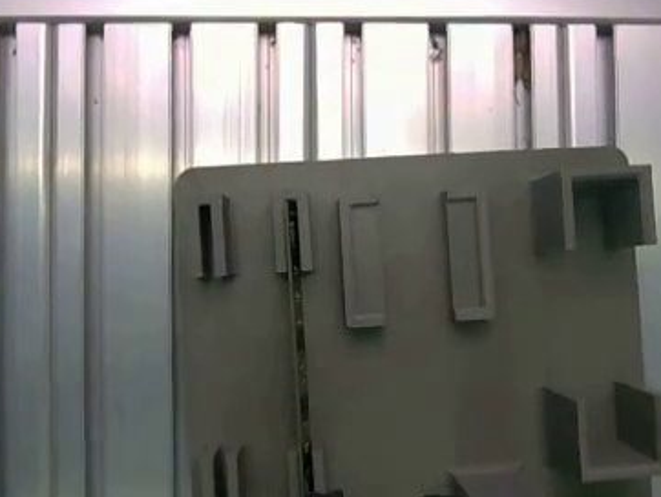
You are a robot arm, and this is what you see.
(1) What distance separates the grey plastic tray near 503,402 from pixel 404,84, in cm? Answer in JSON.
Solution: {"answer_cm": 15.2}
